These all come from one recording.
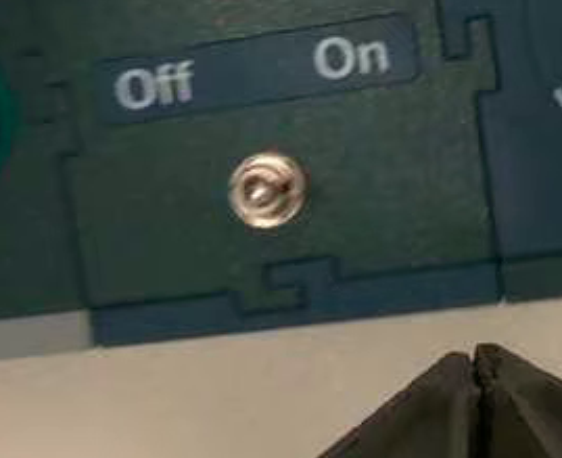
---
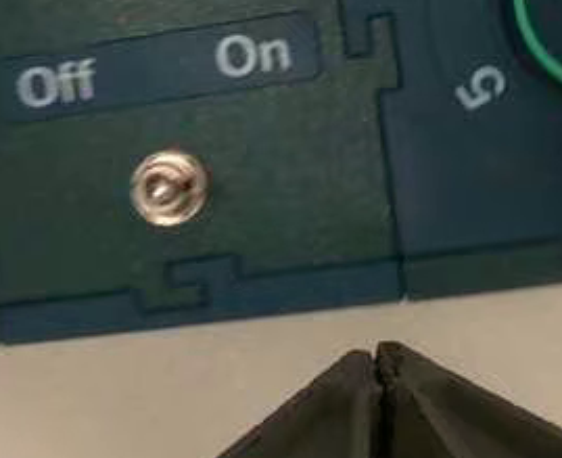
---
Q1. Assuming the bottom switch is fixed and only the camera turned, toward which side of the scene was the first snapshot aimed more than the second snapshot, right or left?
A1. left

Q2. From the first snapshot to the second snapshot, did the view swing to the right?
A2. yes

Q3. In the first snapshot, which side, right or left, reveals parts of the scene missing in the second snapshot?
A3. left

